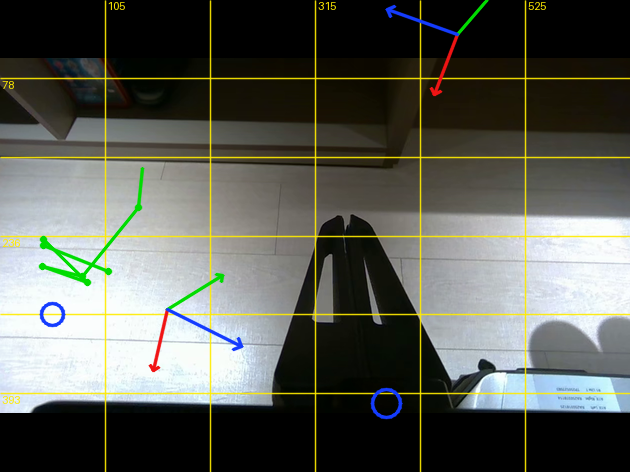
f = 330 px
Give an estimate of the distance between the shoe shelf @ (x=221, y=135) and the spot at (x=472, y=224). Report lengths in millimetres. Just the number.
639

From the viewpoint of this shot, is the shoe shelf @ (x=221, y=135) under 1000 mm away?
yes

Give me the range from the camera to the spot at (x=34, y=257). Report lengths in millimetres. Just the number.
739

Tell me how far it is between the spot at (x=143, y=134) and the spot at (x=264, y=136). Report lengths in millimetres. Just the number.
296

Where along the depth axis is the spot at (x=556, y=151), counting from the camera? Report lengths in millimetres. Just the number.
862

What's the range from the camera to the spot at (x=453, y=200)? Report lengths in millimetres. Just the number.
802

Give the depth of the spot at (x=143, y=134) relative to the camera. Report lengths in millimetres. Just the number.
789

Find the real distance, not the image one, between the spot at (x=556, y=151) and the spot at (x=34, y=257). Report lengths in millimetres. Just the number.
1323

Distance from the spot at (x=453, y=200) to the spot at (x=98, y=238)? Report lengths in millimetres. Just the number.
856

